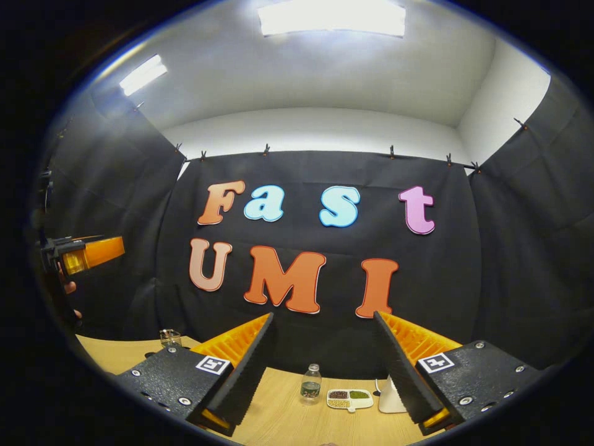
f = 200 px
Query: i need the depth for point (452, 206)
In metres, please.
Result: about 0.738 m
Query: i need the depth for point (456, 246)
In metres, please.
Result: about 0.664 m
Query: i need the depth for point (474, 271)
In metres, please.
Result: about 0.590 m
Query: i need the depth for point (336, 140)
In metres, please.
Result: about 1.954 m
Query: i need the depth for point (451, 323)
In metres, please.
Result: about 0.551 m
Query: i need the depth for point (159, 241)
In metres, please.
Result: about 0.908 m
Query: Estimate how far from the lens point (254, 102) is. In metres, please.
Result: about 2.228 m
